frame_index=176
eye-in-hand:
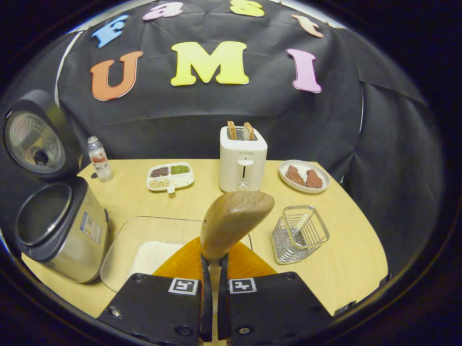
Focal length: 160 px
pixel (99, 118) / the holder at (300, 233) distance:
1023 millimetres.
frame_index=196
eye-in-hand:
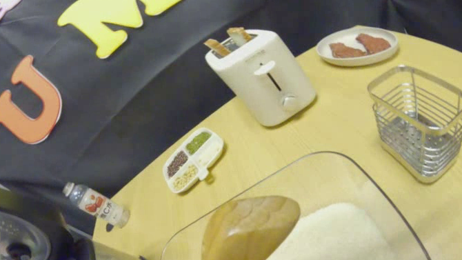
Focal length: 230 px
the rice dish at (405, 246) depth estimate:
136 millimetres.
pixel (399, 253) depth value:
135 millimetres.
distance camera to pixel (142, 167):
767 millimetres.
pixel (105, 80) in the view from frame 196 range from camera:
621 millimetres.
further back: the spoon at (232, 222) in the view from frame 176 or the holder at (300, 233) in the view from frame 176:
The holder.
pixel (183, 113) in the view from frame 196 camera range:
723 millimetres.
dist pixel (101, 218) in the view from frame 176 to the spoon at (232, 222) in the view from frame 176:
353 millimetres.
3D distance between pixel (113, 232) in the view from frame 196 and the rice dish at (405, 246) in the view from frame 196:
675 millimetres.
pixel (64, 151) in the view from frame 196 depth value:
658 millimetres.
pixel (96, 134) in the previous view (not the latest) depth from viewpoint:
593 millimetres.
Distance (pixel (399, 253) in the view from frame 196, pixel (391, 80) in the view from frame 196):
324 millimetres.
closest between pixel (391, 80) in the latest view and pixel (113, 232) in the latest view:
Pixel (391, 80) in the latest view.
